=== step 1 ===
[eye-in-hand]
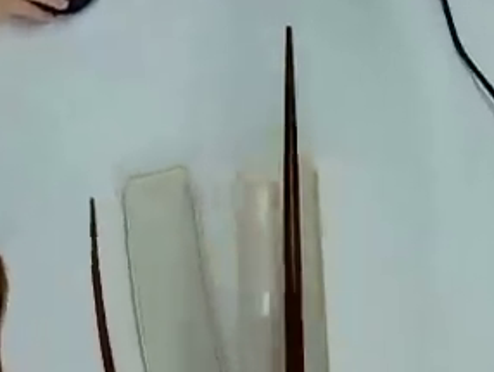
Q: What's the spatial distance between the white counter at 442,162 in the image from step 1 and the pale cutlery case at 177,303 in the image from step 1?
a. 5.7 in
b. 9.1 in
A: b
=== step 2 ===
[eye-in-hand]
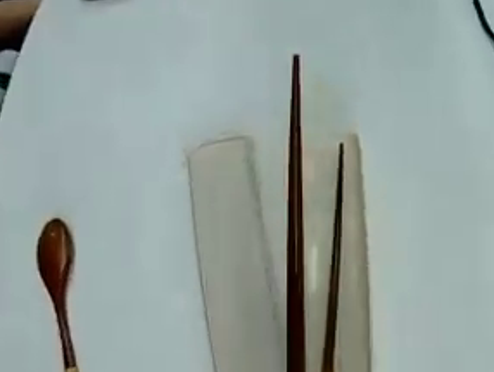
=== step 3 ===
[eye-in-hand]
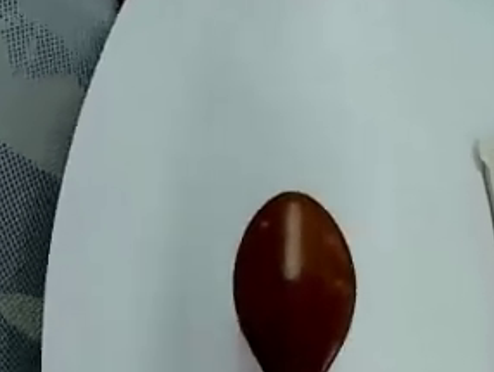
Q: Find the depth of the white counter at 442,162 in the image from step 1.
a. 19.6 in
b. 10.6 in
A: b
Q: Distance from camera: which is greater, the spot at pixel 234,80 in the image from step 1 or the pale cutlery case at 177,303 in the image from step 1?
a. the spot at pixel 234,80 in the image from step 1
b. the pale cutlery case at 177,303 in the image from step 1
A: a
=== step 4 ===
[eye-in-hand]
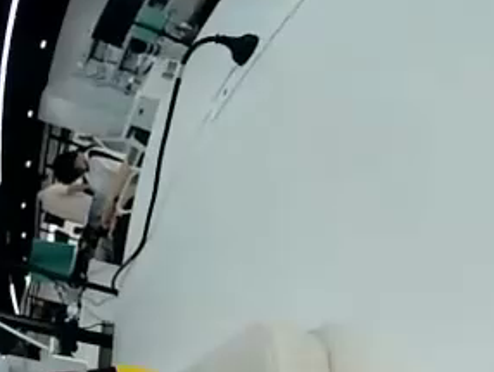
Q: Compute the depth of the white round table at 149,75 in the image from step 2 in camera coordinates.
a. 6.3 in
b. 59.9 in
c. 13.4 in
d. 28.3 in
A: c
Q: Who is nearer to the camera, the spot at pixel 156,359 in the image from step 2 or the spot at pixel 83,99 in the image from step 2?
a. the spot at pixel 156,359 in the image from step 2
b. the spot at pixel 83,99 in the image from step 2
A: a
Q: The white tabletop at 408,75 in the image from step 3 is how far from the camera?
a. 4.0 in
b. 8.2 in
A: b
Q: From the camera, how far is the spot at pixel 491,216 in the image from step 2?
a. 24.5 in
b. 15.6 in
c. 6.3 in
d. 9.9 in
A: d
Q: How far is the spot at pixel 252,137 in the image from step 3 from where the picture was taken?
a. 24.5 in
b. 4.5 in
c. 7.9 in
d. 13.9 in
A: c
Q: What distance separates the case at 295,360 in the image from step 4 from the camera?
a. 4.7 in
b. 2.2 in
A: a
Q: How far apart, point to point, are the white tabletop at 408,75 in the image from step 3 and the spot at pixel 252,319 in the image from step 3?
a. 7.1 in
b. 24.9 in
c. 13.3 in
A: a
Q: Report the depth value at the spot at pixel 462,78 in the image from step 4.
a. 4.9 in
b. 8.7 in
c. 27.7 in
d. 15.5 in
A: a
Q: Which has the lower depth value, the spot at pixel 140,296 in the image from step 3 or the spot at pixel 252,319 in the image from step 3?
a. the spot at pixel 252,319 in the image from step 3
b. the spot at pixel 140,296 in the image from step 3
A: a
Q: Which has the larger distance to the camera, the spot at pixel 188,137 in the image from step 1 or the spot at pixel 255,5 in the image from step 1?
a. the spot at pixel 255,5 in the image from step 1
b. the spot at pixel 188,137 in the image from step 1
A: a
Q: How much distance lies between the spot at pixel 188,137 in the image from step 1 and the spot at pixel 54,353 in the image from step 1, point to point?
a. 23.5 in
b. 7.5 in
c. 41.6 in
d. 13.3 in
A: b
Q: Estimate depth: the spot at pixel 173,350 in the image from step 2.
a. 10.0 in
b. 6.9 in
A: a
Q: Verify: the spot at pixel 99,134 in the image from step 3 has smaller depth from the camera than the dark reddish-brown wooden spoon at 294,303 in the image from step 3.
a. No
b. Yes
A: a
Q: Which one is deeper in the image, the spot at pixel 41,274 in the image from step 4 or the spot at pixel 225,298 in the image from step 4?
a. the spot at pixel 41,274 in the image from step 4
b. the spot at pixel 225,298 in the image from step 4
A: a
